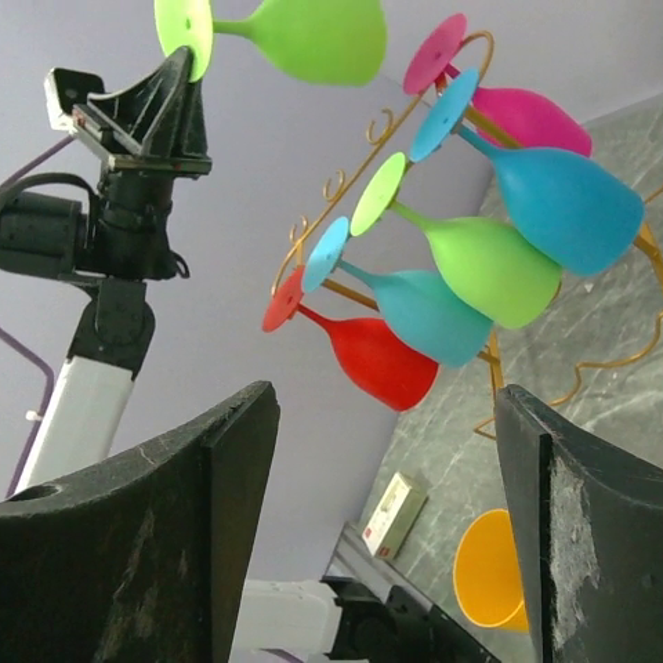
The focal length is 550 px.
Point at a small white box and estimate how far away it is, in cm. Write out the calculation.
Position in the image: (398, 510)
Endpoints: (373, 555), (412, 482)
Apparent size = sqrt((412 - 373)^2 + (555 - 482)^2) = 83 px
Actual size ≈ 11.8 cm
Distance from the camera = focal length * actual size / apparent size = 550 * 11.8 / 83 = 78.2 cm
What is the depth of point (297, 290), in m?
0.50
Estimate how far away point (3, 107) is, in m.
0.68
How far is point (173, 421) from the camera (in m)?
0.78
